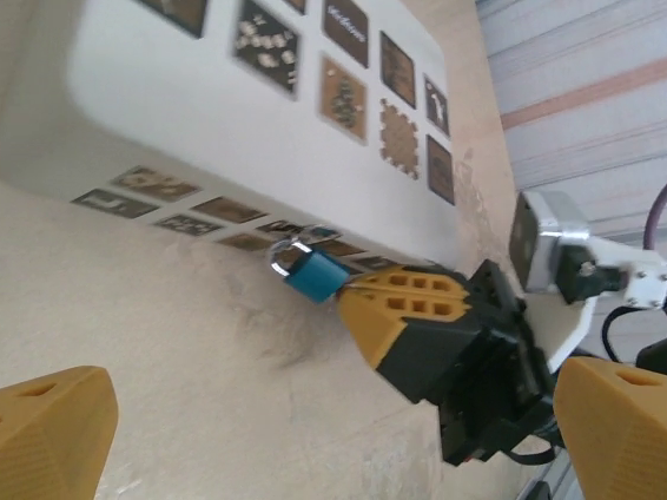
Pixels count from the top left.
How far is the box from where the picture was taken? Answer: 6.9 in.
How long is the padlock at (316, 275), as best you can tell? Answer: 1.6 in.
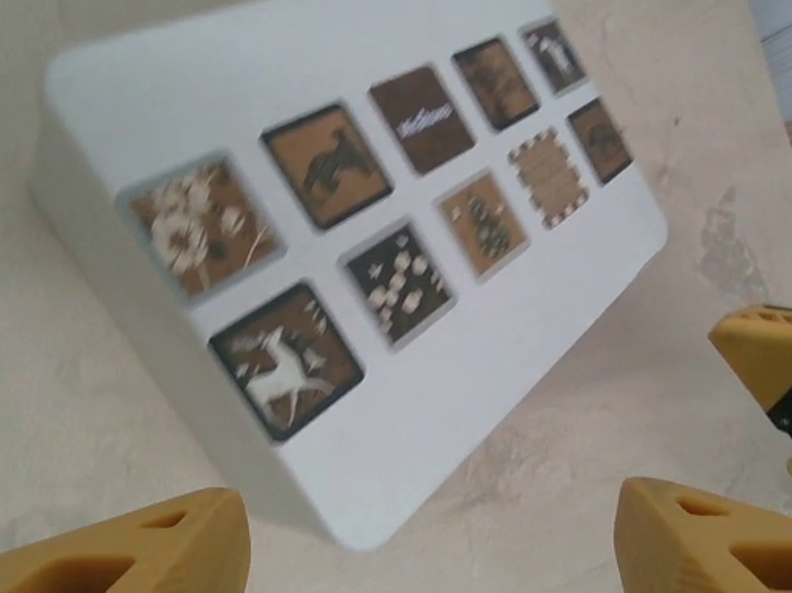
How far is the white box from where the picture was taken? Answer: 7.6 in.
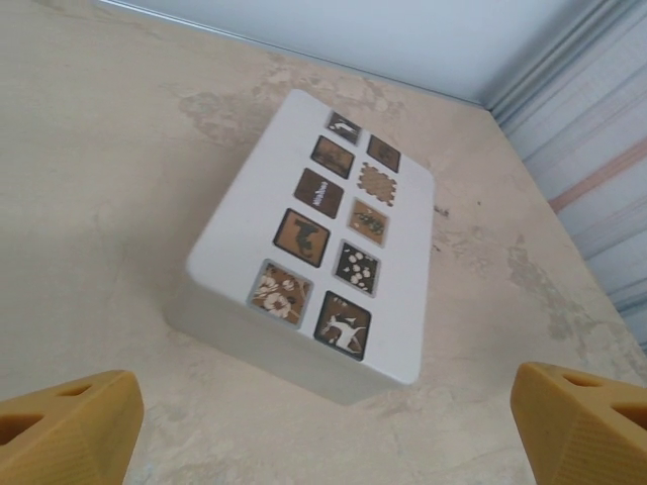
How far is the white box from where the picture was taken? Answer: 9.8 in.
